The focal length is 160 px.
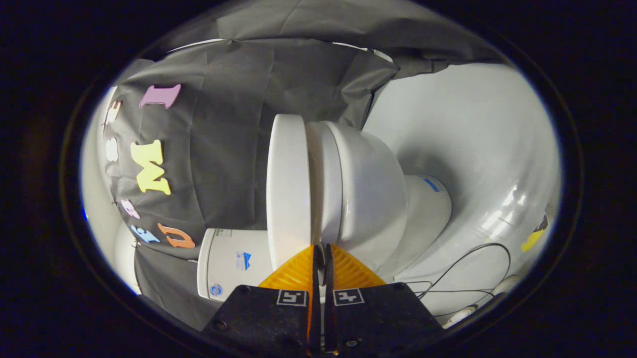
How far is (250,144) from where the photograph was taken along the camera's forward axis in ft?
2.81

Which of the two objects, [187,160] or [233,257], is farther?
[187,160]

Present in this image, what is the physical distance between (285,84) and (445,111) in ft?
2.52

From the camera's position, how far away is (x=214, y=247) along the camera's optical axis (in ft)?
1.45

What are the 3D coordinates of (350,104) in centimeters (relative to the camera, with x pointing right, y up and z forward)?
(18.6, 50.8, 85.4)

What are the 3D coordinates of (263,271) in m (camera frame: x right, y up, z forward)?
(-0.180, -0.335, 0.410)

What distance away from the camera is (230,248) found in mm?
461

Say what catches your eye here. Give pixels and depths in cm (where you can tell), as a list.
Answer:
- white tank (233, 264): 40.4 cm
- white floor (474, 148)
- seat (324, 184)
- black cloth wall (223, 148): 79.9 cm
- white toilet (369, 199)
- toilet lid (289, 189)

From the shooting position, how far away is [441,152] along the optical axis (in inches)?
14.67

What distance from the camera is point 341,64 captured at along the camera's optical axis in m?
0.63

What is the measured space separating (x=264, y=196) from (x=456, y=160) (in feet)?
3.46

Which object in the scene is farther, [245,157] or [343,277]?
[245,157]

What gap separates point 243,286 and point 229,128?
923mm

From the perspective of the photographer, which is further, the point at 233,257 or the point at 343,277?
the point at 233,257

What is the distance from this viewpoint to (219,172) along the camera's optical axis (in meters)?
0.84

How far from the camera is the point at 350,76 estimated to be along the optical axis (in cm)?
69.5

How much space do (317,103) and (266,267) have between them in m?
0.93

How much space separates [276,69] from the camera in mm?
624
